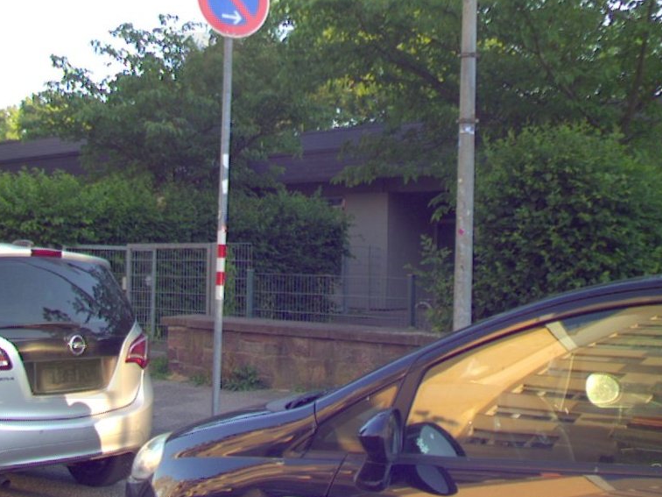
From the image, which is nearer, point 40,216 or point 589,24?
point 589,24

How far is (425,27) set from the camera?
10.0m

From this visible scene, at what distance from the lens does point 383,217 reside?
20.6 meters

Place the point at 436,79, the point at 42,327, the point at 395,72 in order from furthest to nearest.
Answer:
the point at 395,72, the point at 436,79, the point at 42,327

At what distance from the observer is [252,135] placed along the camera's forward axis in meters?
14.3

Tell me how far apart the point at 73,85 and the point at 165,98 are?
284 cm

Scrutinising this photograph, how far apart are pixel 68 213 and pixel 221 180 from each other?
4536mm

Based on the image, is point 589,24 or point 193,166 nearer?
point 589,24

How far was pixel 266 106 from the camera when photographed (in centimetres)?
1548

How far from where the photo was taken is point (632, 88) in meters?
10.4

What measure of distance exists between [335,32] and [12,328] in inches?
355

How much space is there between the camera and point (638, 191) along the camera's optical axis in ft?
25.2

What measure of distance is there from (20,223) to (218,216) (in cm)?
355

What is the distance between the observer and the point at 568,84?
961cm

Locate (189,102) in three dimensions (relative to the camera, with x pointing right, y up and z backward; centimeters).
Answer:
(-235, 233, -1423)

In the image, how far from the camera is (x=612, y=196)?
762cm

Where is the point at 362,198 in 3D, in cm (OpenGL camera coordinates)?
(70, 115, -2087)

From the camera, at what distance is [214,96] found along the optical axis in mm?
15297

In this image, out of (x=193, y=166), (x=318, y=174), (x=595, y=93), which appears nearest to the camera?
(x=595, y=93)

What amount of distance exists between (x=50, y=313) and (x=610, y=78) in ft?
23.9

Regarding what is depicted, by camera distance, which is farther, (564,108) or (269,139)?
(269,139)

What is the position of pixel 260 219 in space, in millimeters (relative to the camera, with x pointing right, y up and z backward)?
(-1276, 502, -15499)

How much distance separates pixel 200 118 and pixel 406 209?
21.4 ft
